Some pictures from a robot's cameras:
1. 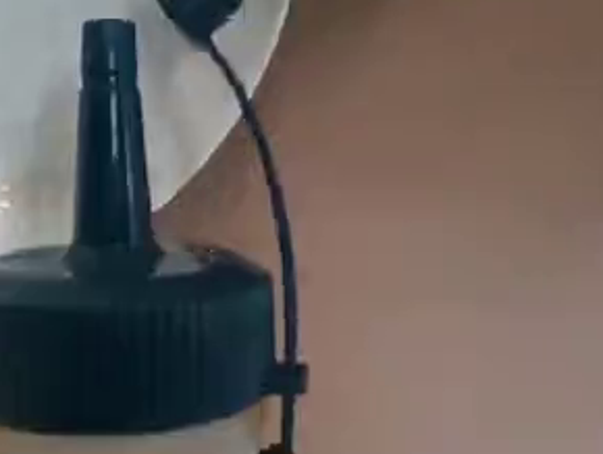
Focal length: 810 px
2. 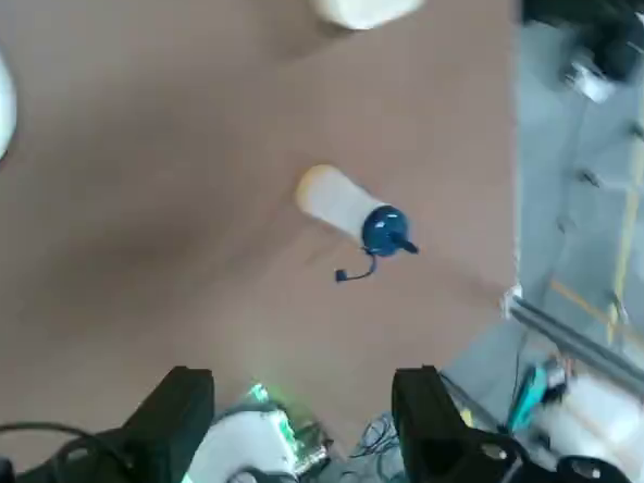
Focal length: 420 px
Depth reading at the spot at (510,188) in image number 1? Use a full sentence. The picture puts the spot at (510,188) in image number 1 at a depth of 28 centimeters.
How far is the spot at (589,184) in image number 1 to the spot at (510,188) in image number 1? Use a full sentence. Going straight from the spot at (589,184) in image number 1 to the spot at (510,188) in image number 1 covers 3 centimeters.
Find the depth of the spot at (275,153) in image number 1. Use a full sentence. The spot at (275,153) in image number 1 appears at a camera distance of 23 centimeters.
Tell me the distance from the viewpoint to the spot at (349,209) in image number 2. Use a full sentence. Along the camera's viewing axis, the spot at (349,209) in image number 2 is 47 centimeters out.
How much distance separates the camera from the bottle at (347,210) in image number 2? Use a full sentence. Along the camera's viewing axis, the bottle at (347,210) in image number 2 is 47 centimeters out.
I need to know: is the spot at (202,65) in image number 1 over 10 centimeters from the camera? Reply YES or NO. YES
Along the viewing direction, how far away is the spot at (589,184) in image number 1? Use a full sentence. Seen from the camera, the spot at (589,184) in image number 1 lies at a depth of 29 centimeters.
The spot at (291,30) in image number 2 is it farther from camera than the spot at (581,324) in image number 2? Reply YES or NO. NO
